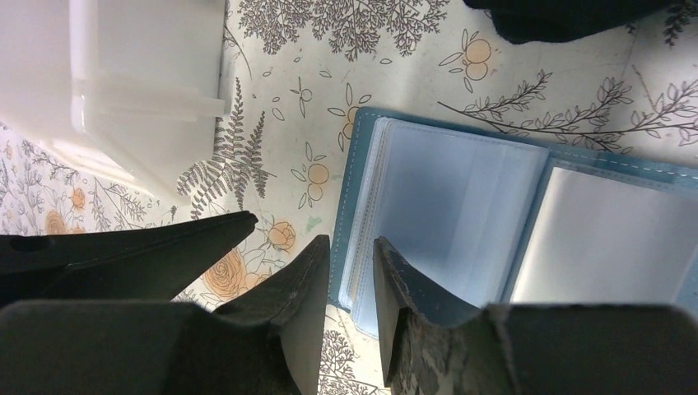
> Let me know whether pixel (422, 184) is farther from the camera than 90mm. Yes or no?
Yes.
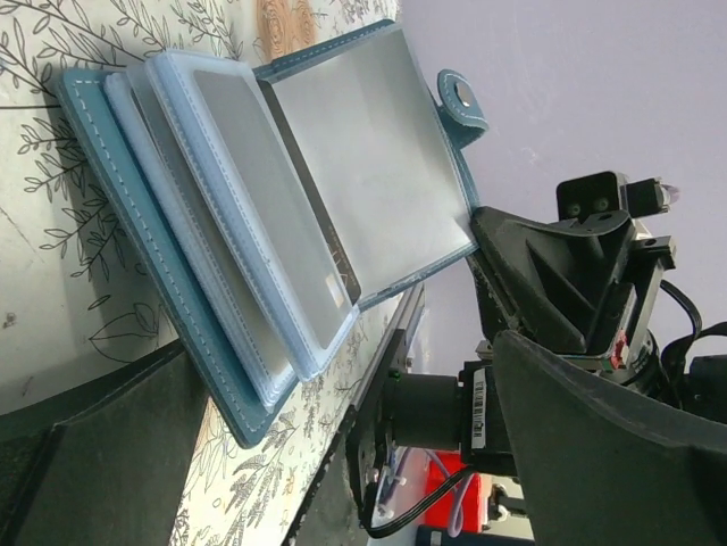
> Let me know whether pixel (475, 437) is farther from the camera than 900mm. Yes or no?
No.
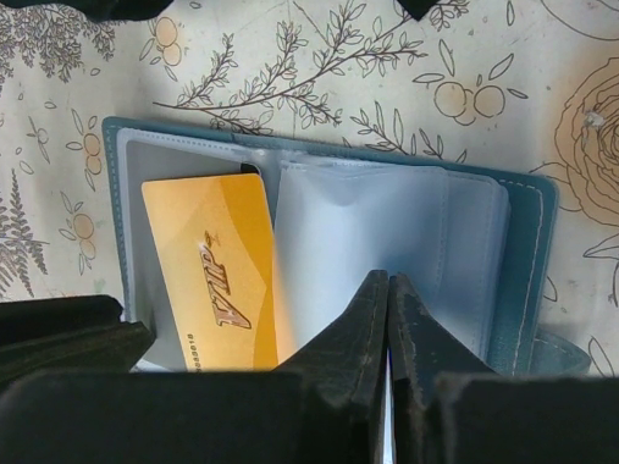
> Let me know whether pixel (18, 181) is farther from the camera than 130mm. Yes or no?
Yes.
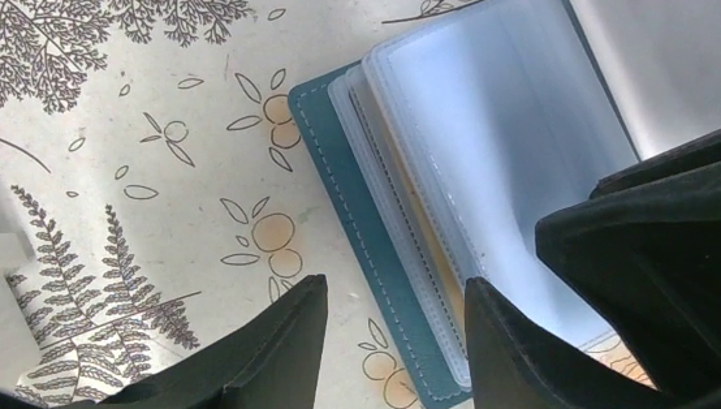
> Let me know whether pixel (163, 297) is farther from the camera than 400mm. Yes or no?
No.
